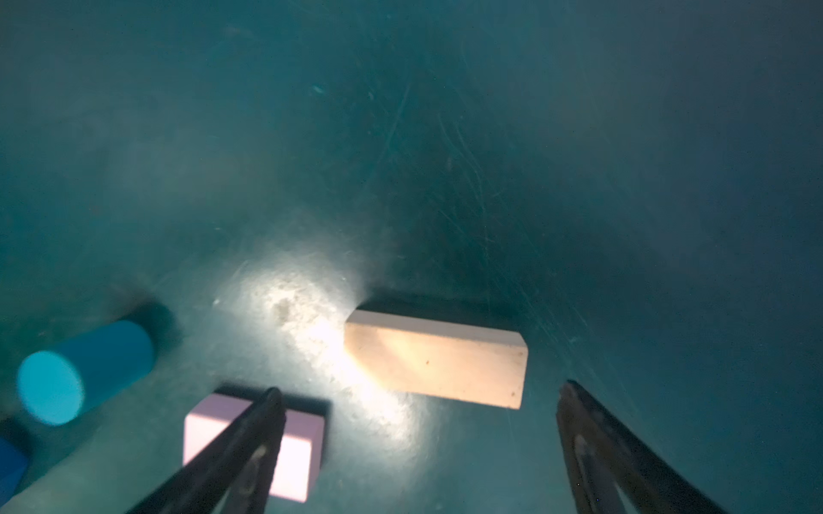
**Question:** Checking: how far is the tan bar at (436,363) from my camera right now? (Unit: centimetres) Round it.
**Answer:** 12 cm.

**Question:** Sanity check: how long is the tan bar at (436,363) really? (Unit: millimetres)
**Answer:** 73 mm.

